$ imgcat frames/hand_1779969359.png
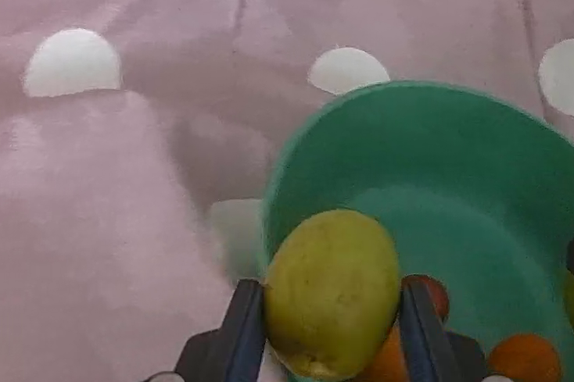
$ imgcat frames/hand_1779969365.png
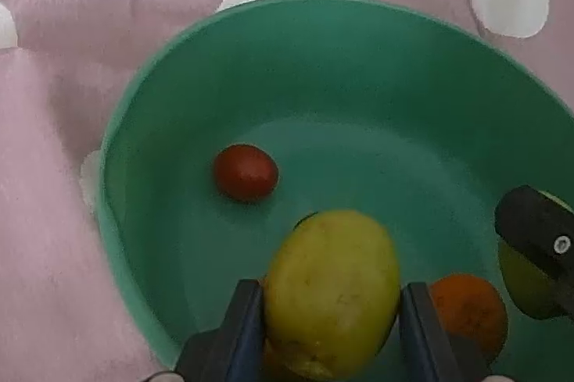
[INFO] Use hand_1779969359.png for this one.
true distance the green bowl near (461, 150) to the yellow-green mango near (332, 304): 18.8 centimetres
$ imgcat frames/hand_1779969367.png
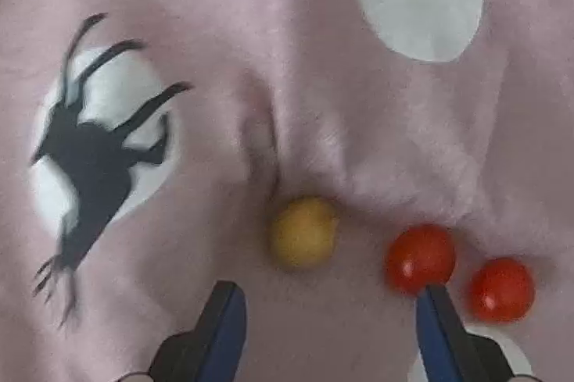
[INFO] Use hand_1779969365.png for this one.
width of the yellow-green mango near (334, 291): 3.3 centimetres
